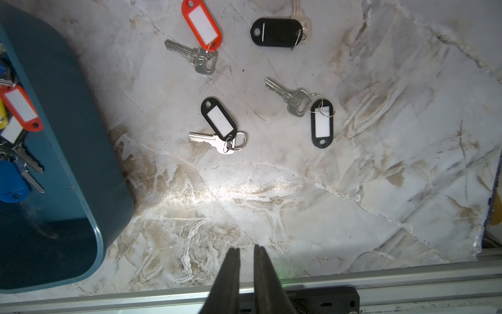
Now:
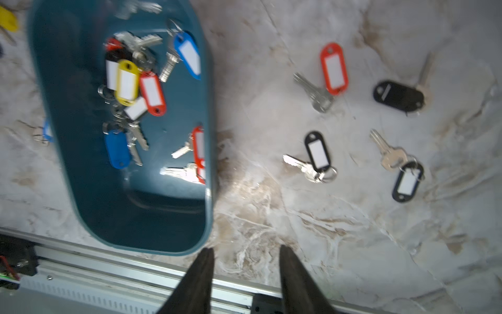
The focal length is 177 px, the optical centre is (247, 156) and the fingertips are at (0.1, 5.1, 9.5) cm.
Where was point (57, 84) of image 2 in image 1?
out of view
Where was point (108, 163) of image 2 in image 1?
out of view
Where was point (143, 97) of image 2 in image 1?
[13, 115]
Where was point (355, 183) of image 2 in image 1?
[271, 141]
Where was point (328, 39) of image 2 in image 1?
out of view
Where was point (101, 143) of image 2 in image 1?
out of view
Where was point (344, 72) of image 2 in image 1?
[213, 22]
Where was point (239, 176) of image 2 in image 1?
[151, 172]
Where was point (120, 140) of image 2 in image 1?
[7, 169]
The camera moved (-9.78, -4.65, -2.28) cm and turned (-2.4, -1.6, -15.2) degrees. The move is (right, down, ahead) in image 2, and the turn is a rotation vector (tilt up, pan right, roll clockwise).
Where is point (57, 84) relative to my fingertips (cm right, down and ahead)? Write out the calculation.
Same point in image 1: out of view, so can't triangulate
Depth by eye ≈ 17.3 cm
Right of the camera ≈ -18.7 cm
Down from the camera ≈ -6.6 cm
From the fingertips = (right, down, depth) − fingertips = (-18.7, -6.6, 17.3) − (0.1, 5.1, 9.5) = (-18.8, -11.7, 7.8) cm
Between the fingers? no
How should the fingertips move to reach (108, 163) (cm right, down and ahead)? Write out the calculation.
Same point in image 1: out of view, so can't triangulate
Depth by eye ≈ 22.9 cm
Right of the camera ≈ -18.1 cm
Down from the camera ≈ 0.8 cm
From the fingertips = (right, down, depth) − fingertips = (-18.1, 0.8, 22.9) − (0.1, 5.1, 9.5) = (-18.2, -4.3, 13.4) cm
Between the fingers? no
